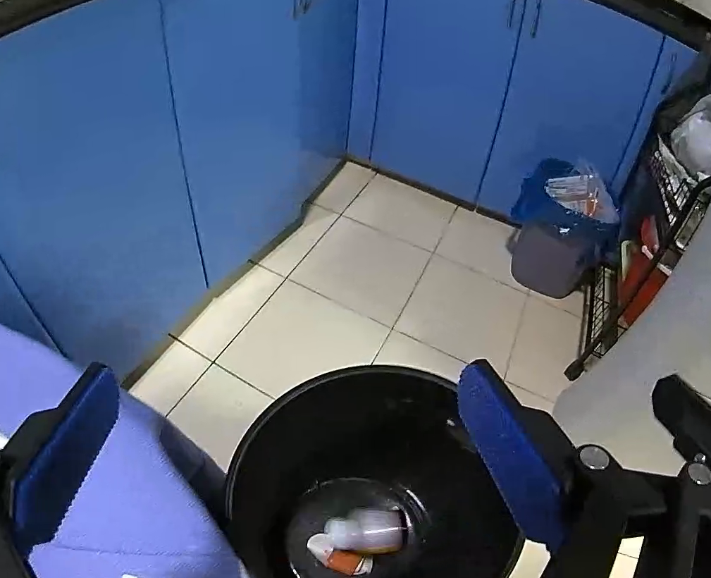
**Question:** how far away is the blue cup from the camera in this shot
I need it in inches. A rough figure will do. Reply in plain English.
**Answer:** I don't see the blue cup anywhere in the frame.

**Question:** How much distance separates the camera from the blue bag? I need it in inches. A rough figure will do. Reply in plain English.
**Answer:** The range from the camera to the blue bag is 40 inches.

